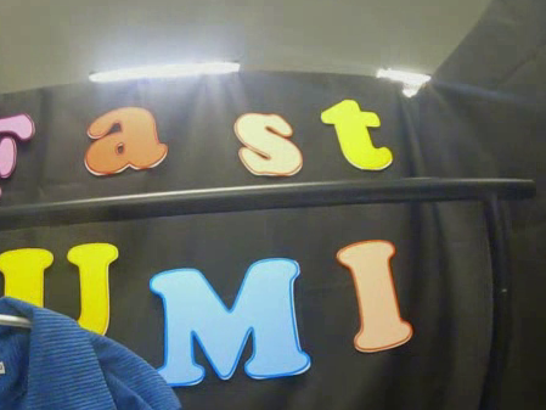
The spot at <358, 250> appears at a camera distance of 92 centimetres.
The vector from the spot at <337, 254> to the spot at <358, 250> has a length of 6 centimetres.
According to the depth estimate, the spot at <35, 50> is 229 centimetres from the camera.
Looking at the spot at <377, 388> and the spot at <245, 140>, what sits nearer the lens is the spot at <377, 388>.
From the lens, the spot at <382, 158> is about 109 centimetres away.
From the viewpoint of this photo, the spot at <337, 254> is 91 centimetres away.
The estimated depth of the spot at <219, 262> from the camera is 86 centimetres.
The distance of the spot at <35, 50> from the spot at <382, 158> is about 254 centimetres.
